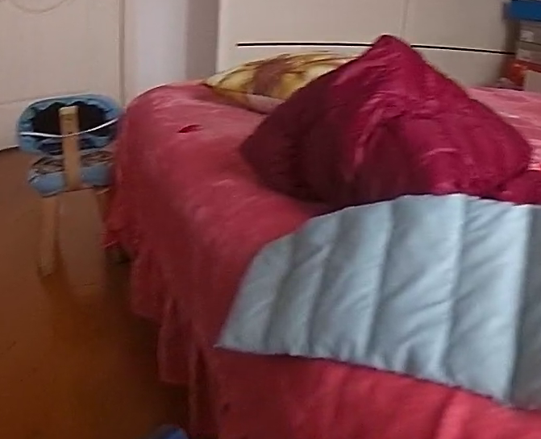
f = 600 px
How much farther pixel (x=493, y=35) is than pixel (x=412, y=169) from the camera: 219.2cm.
Seen from the camera, of pixel (x=222, y=115) and pixel (x=349, y=35) the further one is pixel (x=349, y=35).
The Euclidean distance from pixel (x=276, y=319) to pixel (x=487, y=321) measures 15.5cm.
Measured point to point, pixel (x=412, y=169) and pixel (x=493, y=35) are 252.6cm apart.
Pixel (x=172, y=246) sits 77.8cm from the camera.
The camera sees pixel (x=487, y=321) at a depth of 34.5cm.
Looking through the camera, pixel (x=276, y=319) is about 43.3cm away.
